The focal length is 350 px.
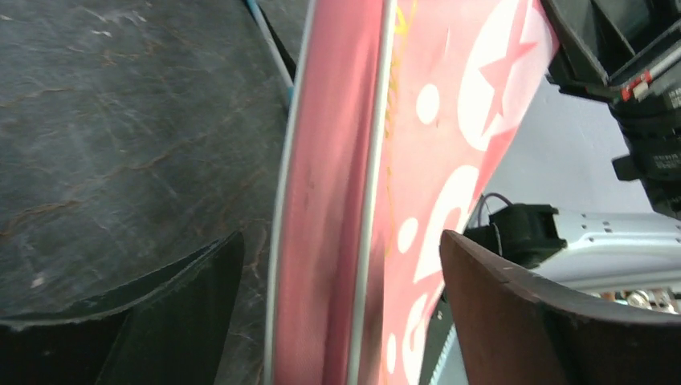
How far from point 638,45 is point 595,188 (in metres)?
0.571

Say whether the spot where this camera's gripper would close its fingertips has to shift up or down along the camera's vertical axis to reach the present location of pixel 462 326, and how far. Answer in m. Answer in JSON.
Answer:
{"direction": "down", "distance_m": 0.027}

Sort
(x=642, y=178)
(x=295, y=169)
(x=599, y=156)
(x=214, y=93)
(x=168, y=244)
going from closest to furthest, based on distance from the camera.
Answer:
(x=295, y=169) < (x=168, y=244) < (x=214, y=93) < (x=642, y=178) < (x=599, y=156)

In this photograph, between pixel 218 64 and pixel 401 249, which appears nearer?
pixel 401 249

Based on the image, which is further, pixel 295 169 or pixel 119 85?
pixel 119 85

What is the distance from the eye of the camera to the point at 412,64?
0.478ft

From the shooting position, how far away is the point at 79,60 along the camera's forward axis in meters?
0.197

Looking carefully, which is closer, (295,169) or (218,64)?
(295,169)

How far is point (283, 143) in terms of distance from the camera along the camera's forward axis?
12.44 inches

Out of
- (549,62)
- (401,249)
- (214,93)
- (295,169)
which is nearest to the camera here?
(295,169)

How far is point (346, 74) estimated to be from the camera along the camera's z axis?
0.326ft

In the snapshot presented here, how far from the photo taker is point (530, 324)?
0.076 metres

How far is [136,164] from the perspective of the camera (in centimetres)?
20.8

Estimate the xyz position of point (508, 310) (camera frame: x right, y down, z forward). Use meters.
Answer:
(0.040, 0.029, 0.085)

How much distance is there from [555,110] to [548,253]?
1.216 ft

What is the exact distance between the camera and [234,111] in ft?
0.919

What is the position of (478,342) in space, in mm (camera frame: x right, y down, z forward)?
(40, 45, 104)

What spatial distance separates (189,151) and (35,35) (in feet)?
0.318

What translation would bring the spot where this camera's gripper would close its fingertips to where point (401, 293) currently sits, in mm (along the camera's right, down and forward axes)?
(33, 37, 44)

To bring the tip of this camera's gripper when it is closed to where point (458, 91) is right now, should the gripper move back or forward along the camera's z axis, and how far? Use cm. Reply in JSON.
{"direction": "forward", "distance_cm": 2.9}

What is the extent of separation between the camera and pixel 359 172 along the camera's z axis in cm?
10.2

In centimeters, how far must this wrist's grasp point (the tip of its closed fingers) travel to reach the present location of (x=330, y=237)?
4.9

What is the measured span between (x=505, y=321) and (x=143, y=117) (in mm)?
228

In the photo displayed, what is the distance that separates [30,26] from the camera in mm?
183

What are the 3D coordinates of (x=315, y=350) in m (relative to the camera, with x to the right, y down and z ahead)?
(-0.009, 0.046, 0.100)

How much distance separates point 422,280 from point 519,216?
32.3cm
